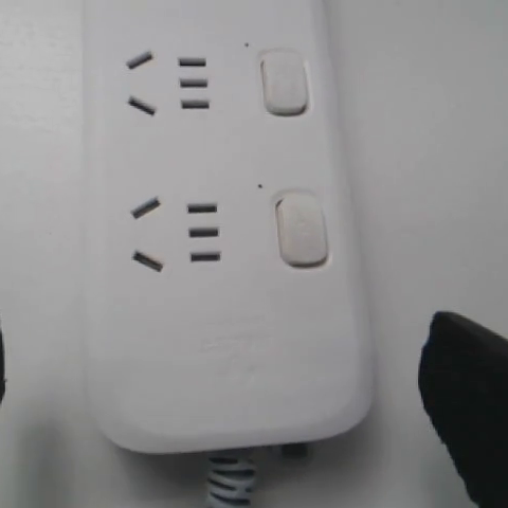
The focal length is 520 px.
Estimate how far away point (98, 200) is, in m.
0.133
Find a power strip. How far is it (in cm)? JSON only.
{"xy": [228, 341], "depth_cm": 12.4}
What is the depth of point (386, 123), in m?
0.178
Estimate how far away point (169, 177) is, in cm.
13.6
